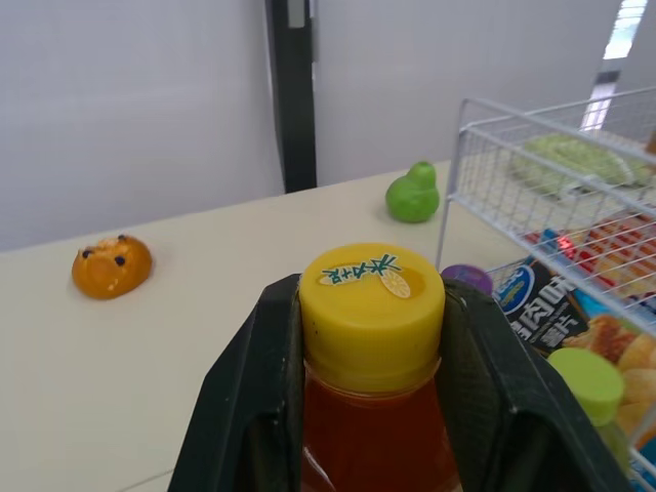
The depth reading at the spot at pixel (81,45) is 56.9 cm.
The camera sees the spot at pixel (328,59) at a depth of 73.3 cm.
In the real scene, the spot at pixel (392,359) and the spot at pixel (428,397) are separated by 1.7 cm, point to point.
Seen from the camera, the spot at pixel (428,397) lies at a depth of 8.5 cm.
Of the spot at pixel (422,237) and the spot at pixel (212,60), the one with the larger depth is the spot at pixel (212,60).
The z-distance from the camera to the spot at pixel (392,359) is 7.6 cm.
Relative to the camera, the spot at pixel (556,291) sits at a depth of 29.9 cm.
